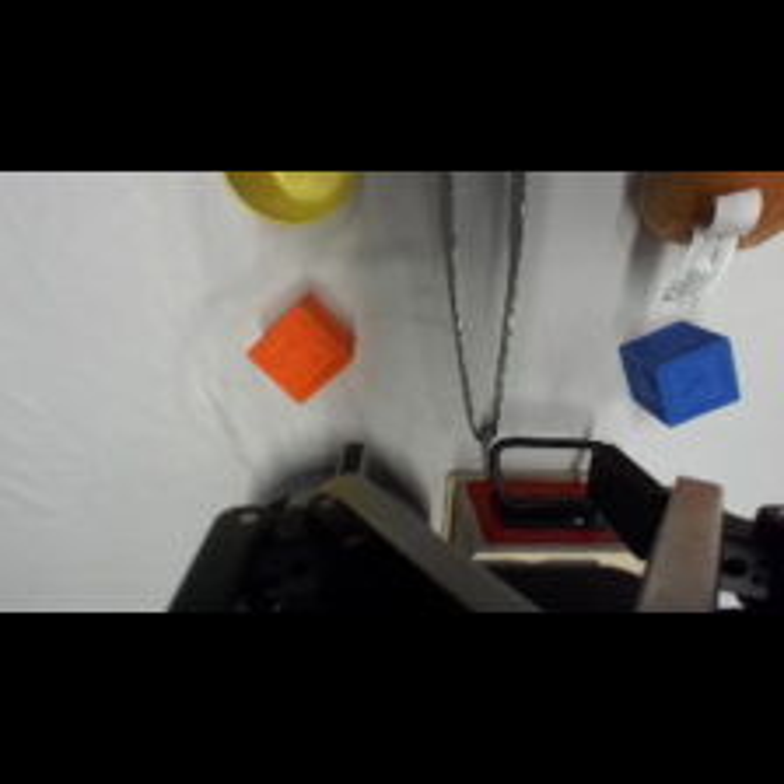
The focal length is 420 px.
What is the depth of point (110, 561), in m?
0.437
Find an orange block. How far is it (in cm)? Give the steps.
Location: (309, 348)
Opposite edges: (279, 322), (333, 377)
Apparent span = √((333 − 279)² + (377 − 322)²) = 77 px
Real span ≈ 5.5 cm
Distance from the camera = focal length × real span ÷ apparent span = 420 × 5.5 ÷ 77 = 30.0 cm
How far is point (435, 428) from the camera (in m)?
0.393
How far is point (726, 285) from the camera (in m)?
0.351
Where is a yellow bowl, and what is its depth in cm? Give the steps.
Location: (278, 197)
Opposite edges: (239, 199), (344, 199)
Apparent span = 344 − 239 = 105 px
Real span ≈ 7.1 cm
Distance from the camera = focal length × real span ÷ apparent span = 420 × 7.1 ÷ 105 = 28.4 cm
